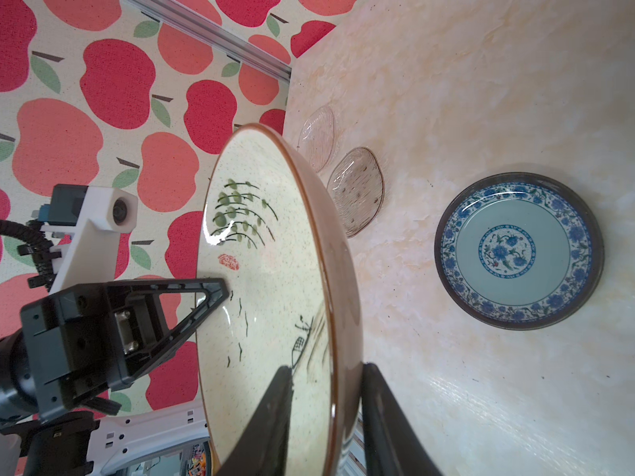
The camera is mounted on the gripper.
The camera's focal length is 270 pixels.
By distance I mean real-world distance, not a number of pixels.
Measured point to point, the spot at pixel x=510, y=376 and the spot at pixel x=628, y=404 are 8.2 centimeters apart.
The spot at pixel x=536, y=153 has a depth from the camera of 26.9 centimeters.
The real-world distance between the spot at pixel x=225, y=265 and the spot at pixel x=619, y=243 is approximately 32.4 centimeters.
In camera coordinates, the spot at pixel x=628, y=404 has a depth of 20.7 centimeters.
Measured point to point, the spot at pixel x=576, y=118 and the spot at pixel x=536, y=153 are 4.0 centimeters apart.
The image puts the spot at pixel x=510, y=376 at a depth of 27.4 centimeters.
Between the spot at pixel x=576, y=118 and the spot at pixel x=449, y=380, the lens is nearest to the spot at pixel x=576, y=118.
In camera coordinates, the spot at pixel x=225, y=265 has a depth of 20.6 centimeters.
